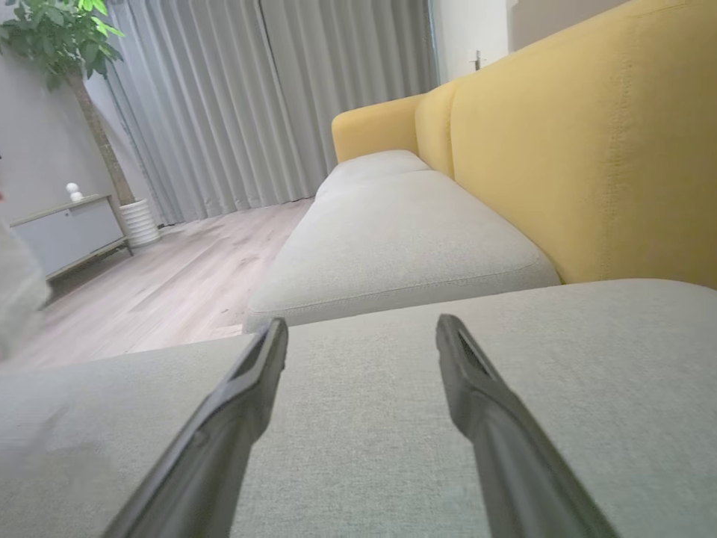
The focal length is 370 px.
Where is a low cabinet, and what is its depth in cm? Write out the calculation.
Position in the image: (65, 231)
Edges: (59, 207), (84, 262)
Span in pixels = √((84 − 59)² + (262 − 207)²) = 60 px
Physical span ≈ 36.3 cm
Distance from the camera = focal length × physical span ÷ span in pixels = 370 × 36.3 ÷ 60 = 223.8 cm
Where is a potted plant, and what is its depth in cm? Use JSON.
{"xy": [81, 59], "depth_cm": 259.1}
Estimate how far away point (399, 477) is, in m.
0.23
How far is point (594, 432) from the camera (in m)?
0.24
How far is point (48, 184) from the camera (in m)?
2.55
